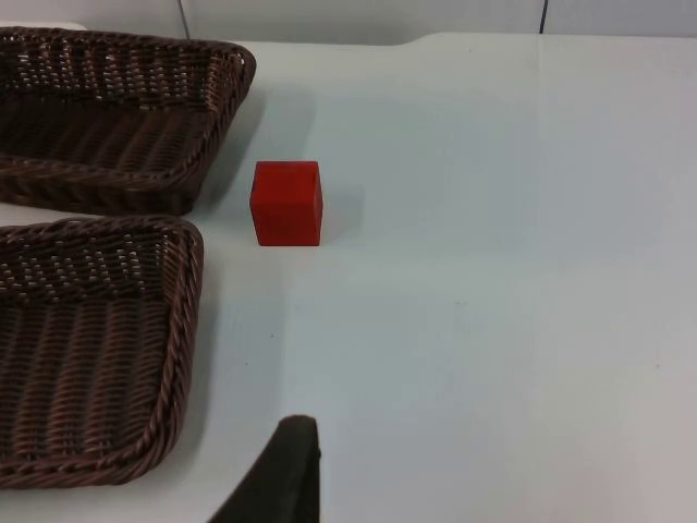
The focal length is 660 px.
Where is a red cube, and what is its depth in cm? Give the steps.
Pixel: (286, 190)
Opposite edges: (286, 161), (286, 245)
Apparent size = 245 − 161 = 84 px
True size ≈ 6.6 cm
Depth = focal length × true size ÷ apparent size = 660 × 6.6 ÷ 84 = 51.9 cm
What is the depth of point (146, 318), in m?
0.477
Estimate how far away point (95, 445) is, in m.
0.414
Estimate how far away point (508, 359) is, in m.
0.452
